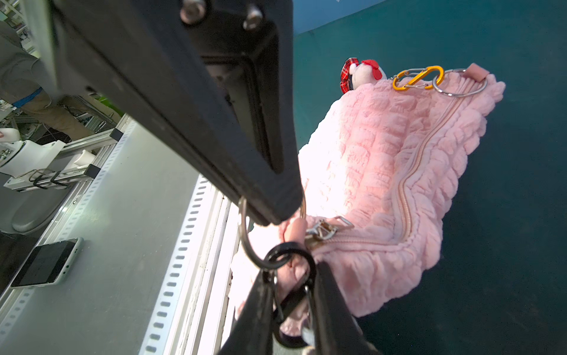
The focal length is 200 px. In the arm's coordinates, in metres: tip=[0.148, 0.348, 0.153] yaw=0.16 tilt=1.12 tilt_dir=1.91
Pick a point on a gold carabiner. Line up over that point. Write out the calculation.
Gold carabiner: pixel (440, 80)
Spot straight below the gripper: (293, 284)
Offset right in the picture ~ 0.132 m
Offset up in the picture ~ 0.157 m
Picture right, in the arm's axes = (cos(yaw), sin(yaw)) = (cos(0.16), sin(0.16)) = (0.987, 0.159)
Picture up, in the arm's axes = (-sin(yaw), cos(yaw)) = (-0.159, 0.987)
Move = offset right * picture right + offset up * picture up = 0.132 * (0.987, 0.159) + 0.157 * (-0.159, 0.987) = (0.105, 0.176) m
Target = tip + move = (0.148, 0.348) + (0.105, 0.176) = (0.253, 0.524) m
Length of the move = sqrt(0.105**2 + 0.176**2) = 0.205 m
Lined up already (within 0.02 m)? 0.205 >= 0.02, so no
